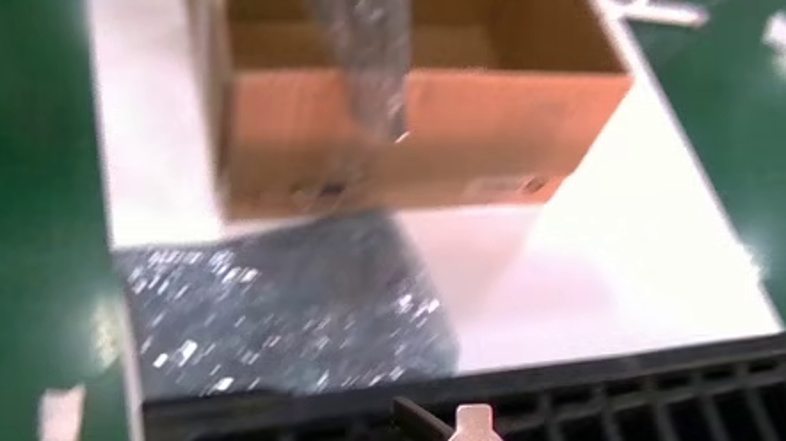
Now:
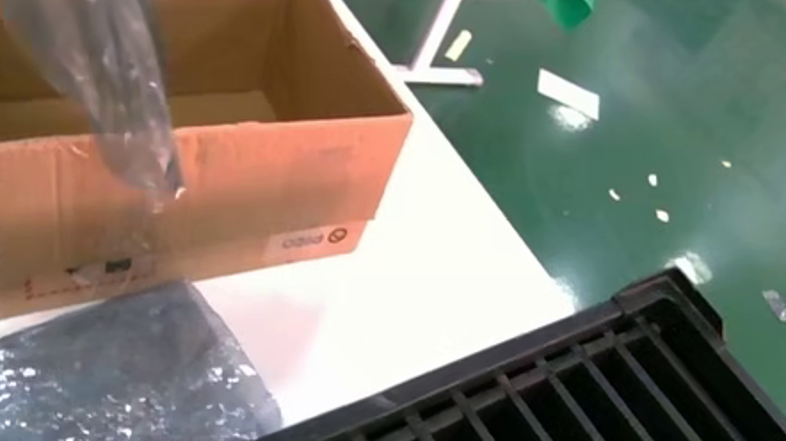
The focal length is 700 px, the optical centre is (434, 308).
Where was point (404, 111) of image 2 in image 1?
[624, 70]
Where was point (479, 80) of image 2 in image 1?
[704, 19]
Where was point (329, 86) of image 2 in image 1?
[552, 33]
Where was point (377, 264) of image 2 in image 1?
[569, 218]
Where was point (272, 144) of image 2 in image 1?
[492, 95]
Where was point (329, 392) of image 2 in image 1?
[503, 337]
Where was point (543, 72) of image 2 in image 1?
[780, 14]
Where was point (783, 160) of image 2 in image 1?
out of view
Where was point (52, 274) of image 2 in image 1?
[278, 190]
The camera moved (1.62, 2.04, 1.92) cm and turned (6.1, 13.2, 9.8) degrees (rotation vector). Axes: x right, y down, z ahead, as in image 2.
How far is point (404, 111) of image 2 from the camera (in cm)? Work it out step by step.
Match in image 1: (624, 70)
Lens distortion: small
Without the rotation = (624, 70) rotated by (-6.1, -13.2, -9.8) degrees = (422, 142)
Disparity in y = 142 - 111 = 31 px
Pixels from centre = 142 - 308 = -166 px
Depth = (focal length * move down - pixels from centre * move ahead) / disparity = (700 * 2.04 - (-166) * 1.92) / 31 = (1428 - (-318.72)) / 31 = 1746.72 / 31 = 56.3 cm
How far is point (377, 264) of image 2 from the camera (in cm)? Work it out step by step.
Match in image 1: (569, 218)
Lens distortion: small
Without the rotation = (569, 218) rotated by (-6.1, -13.2, -9.8) degrees = (396, 286)
Disparity in y = 286 - 264 = 22 px
Pixels from centre = 286 - 308 = -22 px
Depth = (focal length * move down - pixels from centre * move ahead) / disparity = (700 * 2.04 - (-22) * 1.92) / 22 = (1428 - (-42.24)) / 22 = 1470.24 / 22 = 66.8 cm
